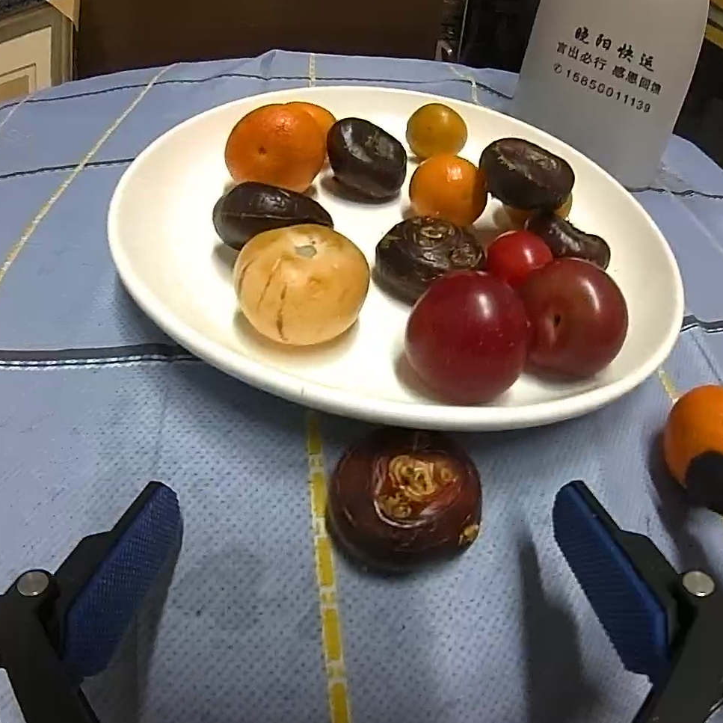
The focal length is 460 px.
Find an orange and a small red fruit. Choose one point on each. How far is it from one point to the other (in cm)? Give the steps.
Orange: pixel (278, 145), depth: about 18.4 cm
Small red fruit: pixel (469, 327), depth: about 12.5 cm
Gap in the image plane: about 10.8 cm
Depth gap = 18.4 - 12.5 = 5.9 cm
Total distance = sqrt(gap in the image plane^2 + depth gap^2) = sqrt(10.8^2 + 5.9^2) = 12.3 cm
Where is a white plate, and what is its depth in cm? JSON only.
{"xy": [170, 256], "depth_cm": 16.5}
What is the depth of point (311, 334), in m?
0.139
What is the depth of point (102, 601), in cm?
6.8
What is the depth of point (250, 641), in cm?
10.0
